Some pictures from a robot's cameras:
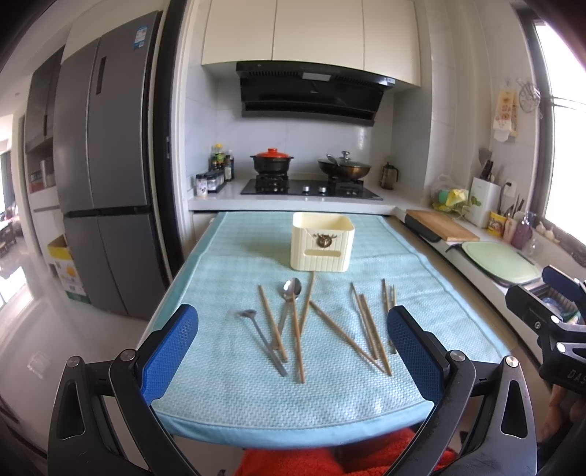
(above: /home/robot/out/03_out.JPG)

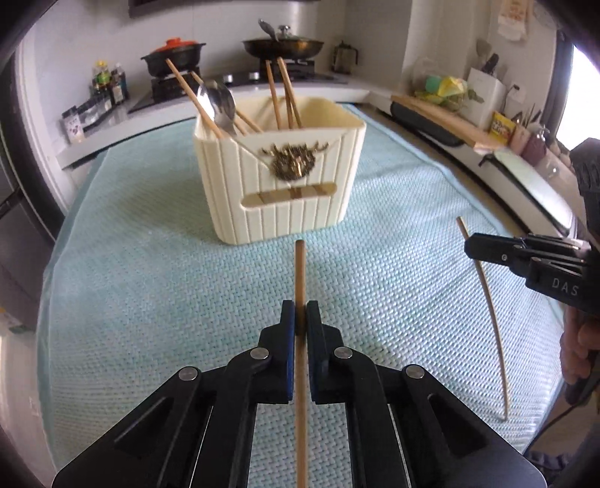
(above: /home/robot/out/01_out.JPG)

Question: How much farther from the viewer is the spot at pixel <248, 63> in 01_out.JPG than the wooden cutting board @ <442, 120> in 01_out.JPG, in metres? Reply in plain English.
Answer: My estimate is 0.407 m.

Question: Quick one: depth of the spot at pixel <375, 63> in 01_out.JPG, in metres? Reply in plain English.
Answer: I'd say 0.773 m.

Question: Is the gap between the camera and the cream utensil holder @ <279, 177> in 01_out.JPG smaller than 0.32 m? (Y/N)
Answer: Y.

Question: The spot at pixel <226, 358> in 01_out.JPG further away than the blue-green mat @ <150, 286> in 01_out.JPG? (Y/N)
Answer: N.

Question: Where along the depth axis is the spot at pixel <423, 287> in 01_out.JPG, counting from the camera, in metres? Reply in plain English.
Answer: The camera is 0.228 m from the spot at pixel <423, 287> in 01_out.JPG.

